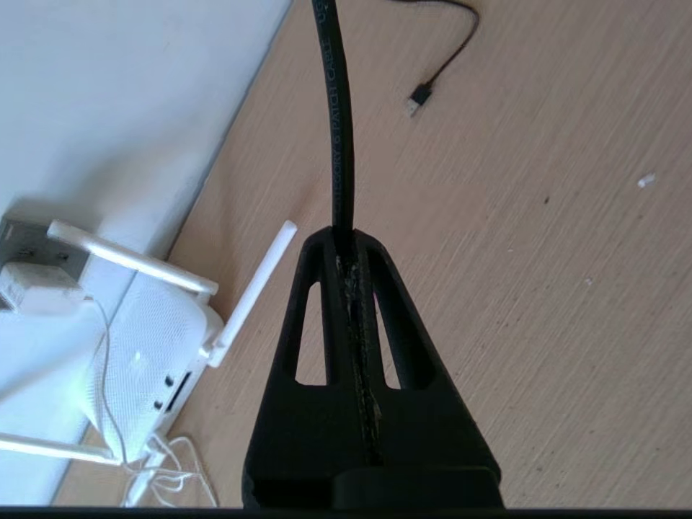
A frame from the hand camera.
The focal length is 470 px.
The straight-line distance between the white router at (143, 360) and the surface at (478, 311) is 330 millimetres.
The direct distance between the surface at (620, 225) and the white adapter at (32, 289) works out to 455 millimetres.
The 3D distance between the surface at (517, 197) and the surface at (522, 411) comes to 162 millimetres.
